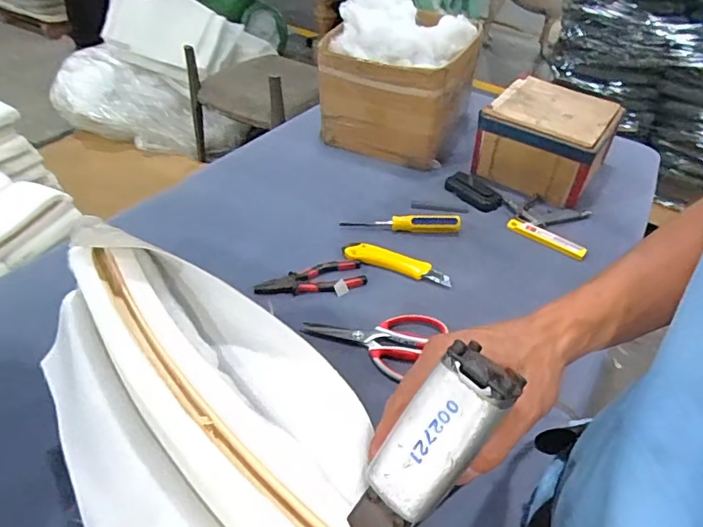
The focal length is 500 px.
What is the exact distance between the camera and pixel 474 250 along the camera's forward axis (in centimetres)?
79.0

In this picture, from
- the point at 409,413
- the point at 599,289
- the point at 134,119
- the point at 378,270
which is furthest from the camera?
the point at 134,119

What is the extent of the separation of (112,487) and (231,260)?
0.46 m

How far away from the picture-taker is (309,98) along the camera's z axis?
6.882 ft

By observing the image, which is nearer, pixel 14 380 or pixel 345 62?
pixel 14 380

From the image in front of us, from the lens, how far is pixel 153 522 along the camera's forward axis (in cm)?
34.8

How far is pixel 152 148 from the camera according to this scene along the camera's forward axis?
7.438 feet

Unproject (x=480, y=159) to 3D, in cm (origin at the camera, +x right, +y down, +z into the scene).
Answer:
(24.6, -19.8, 92.5)

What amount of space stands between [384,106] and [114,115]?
68.51 inches

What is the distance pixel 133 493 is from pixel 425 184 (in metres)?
0.71

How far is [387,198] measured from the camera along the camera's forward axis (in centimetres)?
91.1

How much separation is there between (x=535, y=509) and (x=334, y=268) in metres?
0.42

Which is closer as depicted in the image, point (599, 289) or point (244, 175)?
point (599, 289)

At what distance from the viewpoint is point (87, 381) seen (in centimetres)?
41.9

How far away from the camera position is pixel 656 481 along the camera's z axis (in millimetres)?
255

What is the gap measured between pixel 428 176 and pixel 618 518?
2.411 feet

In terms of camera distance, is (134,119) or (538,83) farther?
(134,119)

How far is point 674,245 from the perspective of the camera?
0.33 meters

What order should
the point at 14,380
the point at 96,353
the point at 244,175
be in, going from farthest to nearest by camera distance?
the point at 244,175
the point at 14,380
the point at 96,353

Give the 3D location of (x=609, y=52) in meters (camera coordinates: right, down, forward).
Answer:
(1.014, -0.828, 1.862)

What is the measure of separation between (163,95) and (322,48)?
68.40 inches

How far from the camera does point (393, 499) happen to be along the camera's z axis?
25.8cm

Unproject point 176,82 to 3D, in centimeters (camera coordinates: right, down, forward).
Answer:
(-82.7, -86.2, 245.6)
